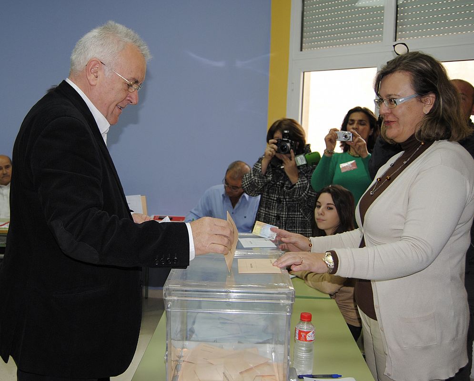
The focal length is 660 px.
width of the plastic water bottle at x=304, y=345 ... 0.06 m
width of the young woman with dark hair at x=330, y=225 ... 0.34 m
the plastic water bottle at x=304, y=345 long side ... 0.18 m
point-to-point distance the brown turtleneck sweater at x=367, y=202–the plastic water bottle at x=304, y=345 ... 0.49 m
the brown turtleneck sweater at x=367, y=202 or the young woman with dark hair at x=330, y=225 farther away ... the young woman with dark hair
